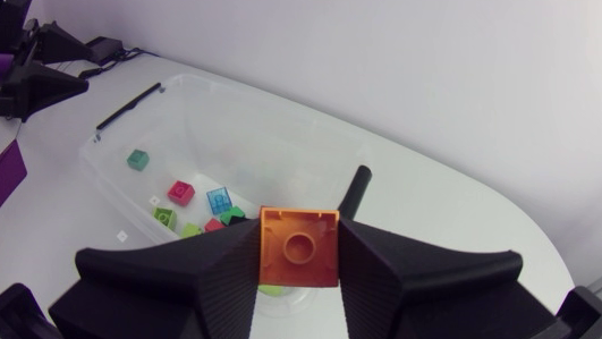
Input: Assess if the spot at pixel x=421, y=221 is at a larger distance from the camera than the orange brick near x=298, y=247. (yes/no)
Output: Yes
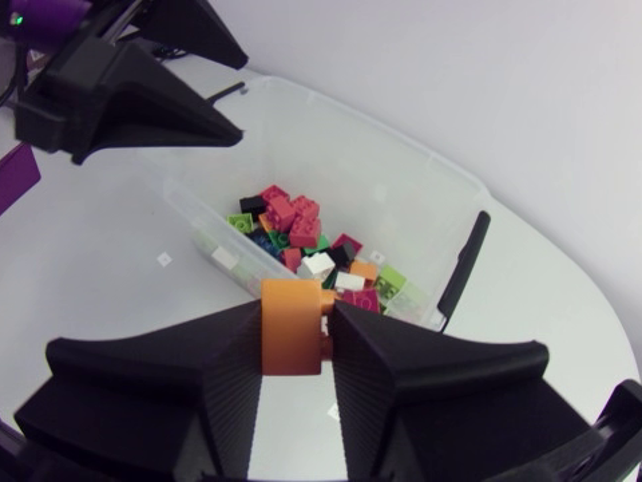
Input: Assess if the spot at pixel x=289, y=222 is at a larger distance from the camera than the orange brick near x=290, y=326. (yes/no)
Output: Yes
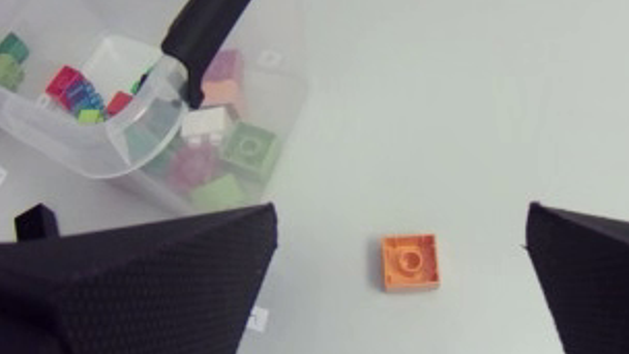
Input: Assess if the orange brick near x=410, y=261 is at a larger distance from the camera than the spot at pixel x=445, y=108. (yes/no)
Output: No
